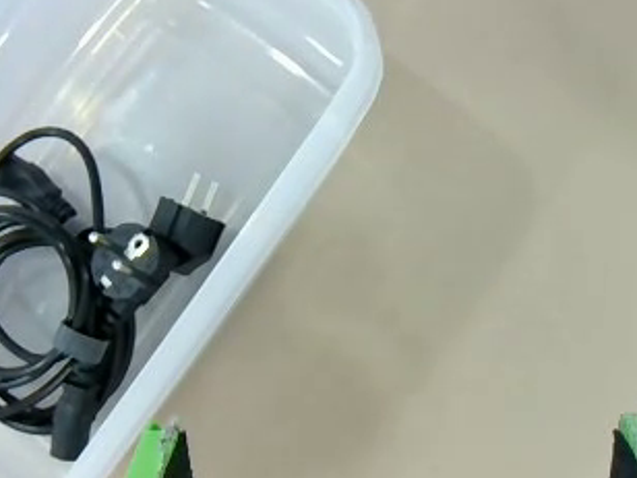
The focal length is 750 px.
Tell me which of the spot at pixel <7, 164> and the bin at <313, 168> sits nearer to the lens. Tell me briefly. the bin at <313, 168>
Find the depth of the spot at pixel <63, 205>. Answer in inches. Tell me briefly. About 15.6 inches.
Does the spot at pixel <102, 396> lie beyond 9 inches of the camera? yes
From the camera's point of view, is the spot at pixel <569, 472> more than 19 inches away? no
